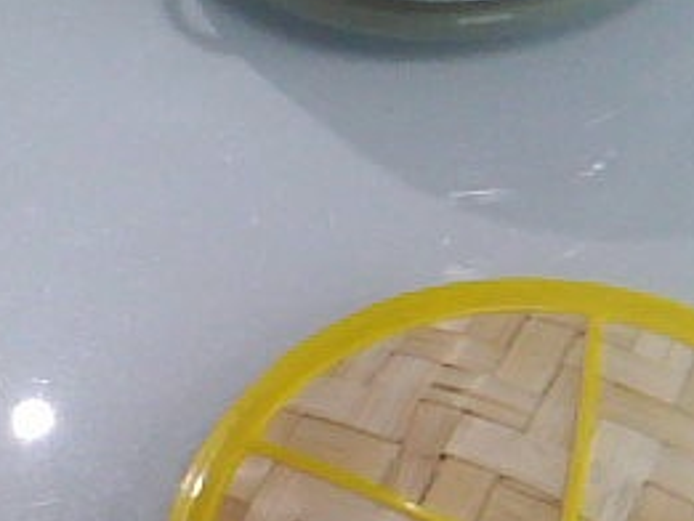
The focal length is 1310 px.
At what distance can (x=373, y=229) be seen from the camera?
1.526ft

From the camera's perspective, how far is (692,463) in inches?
14.81

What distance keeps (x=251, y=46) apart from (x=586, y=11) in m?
0.124

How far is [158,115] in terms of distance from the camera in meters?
0.498

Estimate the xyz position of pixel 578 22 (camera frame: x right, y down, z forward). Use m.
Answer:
(0.085, -0.089, 0.519)

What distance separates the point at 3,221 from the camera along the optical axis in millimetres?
470

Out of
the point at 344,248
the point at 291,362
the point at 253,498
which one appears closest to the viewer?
the point at 253,498

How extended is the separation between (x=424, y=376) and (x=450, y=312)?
0.094ft

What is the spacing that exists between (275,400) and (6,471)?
3.60 inches

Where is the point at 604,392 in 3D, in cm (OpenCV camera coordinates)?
(7.3, 3.8, 39.3)

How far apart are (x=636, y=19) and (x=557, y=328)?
0.159 meters

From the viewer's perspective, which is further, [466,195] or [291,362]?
[466,195]

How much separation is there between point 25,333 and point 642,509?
0.208m

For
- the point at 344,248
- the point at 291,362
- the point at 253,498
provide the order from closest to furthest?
the point at 253,498 < the point at 291,362 < the point at 344,248

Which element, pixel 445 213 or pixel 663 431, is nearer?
pixel 663 431

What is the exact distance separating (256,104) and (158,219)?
6.3cm

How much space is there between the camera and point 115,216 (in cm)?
47.0

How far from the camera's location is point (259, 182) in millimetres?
478

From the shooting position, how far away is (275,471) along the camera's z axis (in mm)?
384

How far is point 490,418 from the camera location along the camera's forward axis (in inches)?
15.12

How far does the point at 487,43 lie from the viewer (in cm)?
51.4

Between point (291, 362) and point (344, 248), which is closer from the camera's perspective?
point (291, 362)

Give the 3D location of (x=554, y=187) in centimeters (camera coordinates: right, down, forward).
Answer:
(7.1, -2.5, 47.4)
